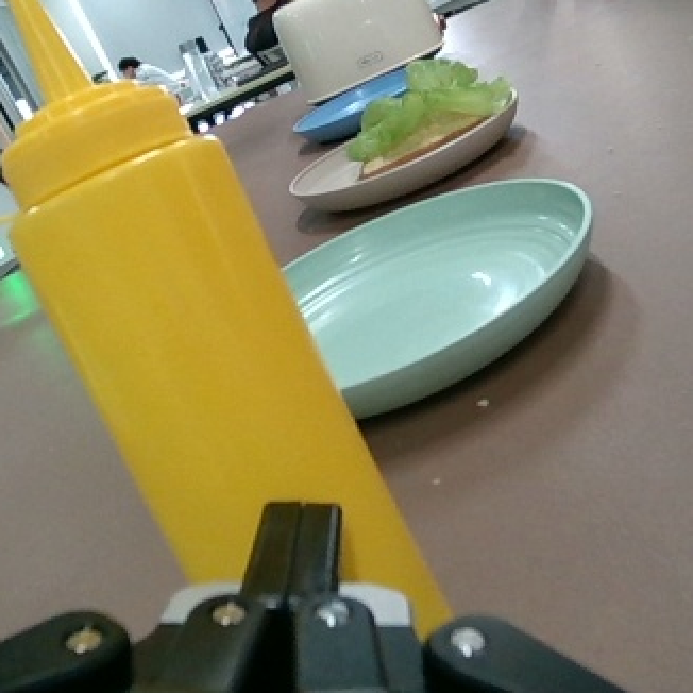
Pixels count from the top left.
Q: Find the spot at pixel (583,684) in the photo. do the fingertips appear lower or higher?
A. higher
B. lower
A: A
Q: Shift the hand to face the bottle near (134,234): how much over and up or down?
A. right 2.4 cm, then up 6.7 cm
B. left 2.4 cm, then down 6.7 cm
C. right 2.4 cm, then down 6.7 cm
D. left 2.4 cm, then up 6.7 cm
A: D
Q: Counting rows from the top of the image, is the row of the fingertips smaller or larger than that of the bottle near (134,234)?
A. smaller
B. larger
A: B
